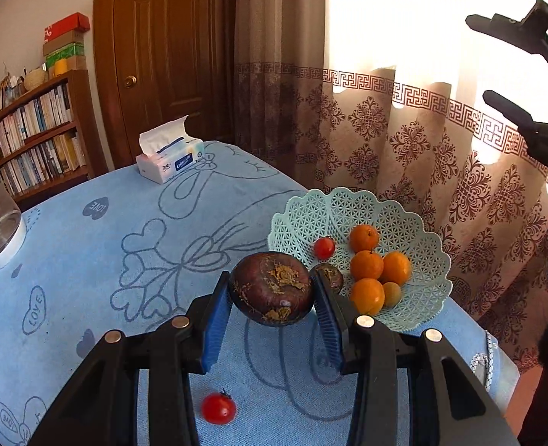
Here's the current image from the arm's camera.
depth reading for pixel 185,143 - 0.445m
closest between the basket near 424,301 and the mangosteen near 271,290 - The mangosteen
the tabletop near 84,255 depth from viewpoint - 0.265m
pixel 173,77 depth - 1.019m
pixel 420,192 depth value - 0.561m
